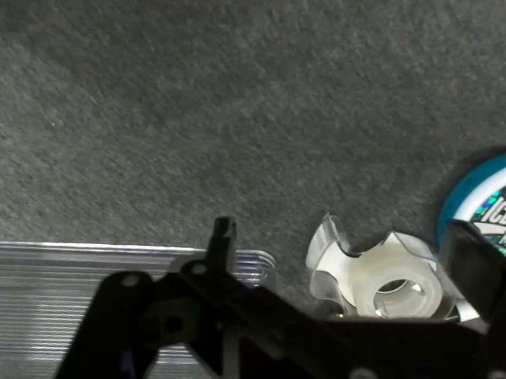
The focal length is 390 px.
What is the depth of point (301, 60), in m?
0.165
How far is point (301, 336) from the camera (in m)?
0.081
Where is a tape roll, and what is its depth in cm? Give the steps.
Location: (386, 266)
Endpoints: (349, 281), (438, 280)
Apparent size = sqrt((438 - 349)^2 + (281 - 280)^2) = 89 px
Physical size ≈ 4.6 cm
Depth = focal length * physical size / apparent size = 390 * 4.6 / 89 = 20.2 cm
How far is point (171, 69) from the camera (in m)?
0.165
